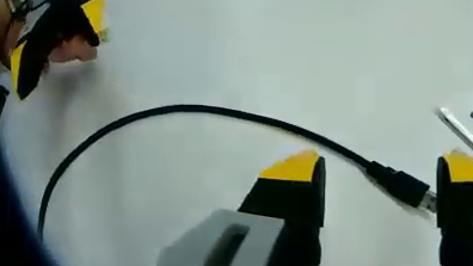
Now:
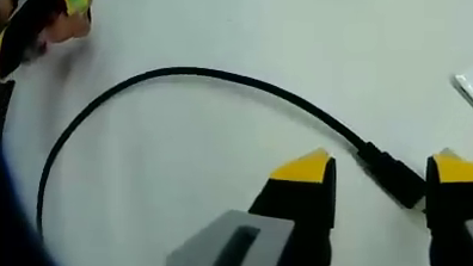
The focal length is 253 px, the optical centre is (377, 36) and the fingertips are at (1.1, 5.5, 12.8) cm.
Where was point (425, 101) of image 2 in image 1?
[413, 129]
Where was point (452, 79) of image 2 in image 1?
[436, 111]
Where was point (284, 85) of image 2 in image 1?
[282, 118]
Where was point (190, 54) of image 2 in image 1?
[192, 86]
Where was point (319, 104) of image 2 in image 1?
[315, 130]
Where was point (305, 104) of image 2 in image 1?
[303, 130]
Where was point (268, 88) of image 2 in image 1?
[267, 121]
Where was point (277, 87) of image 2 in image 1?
[276, 120]
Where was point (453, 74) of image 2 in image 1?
[437, 107]
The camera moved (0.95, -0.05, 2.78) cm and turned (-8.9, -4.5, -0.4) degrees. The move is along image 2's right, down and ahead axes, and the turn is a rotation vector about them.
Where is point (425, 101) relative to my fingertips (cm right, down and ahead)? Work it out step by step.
Same point in image 1: (413, 129)
Lens distortion: too large to triangulate
Depth ≈ 16.6 cm
Right of the camera ≈ 3.3 cm
Down from the camera ≈ 4.5 cm
From the fingertips = (right, down, depth) − fingertips = (3.3, 4.5, 16.6) − (1.1, 5.5, 12.8) = (2.2, -1.0, 3.8) cm
Is that point where the fingertips would close? no
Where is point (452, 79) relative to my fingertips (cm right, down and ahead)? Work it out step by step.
Same point in image 1: (436, 111)
Lens distortion: small
With the camera's turn undone = (436, 111) rotated by (8.9, 4.5, 0.4) degrees = (455, 71)
Disparity in y = 71 − 79 = -8 px, too small to triangulate
Depth ≈ 18.8 cm
Right of the camera ≈ 5.8 cm
Down from the camera ≈ 3.3 cm
From the fingertips = (right, down, depth) − fingertips = (5.8, 3.3, 18.8) − (1.1, 5.5, 12.8) = (4.7, -2.2, 6.0) cm
Is that point where the fingertips would close? no
